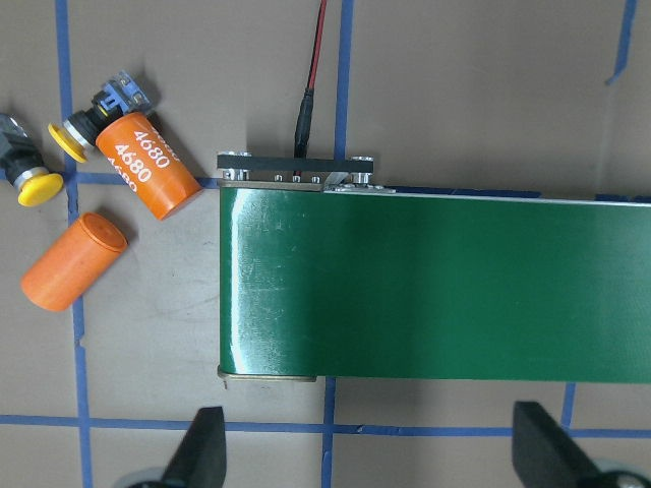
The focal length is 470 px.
Check whether the yellow button at pixel (x=39, y=188) sits less than 70 cm away from the jaw tips.
(1) No
(2) Yes
-> (2)
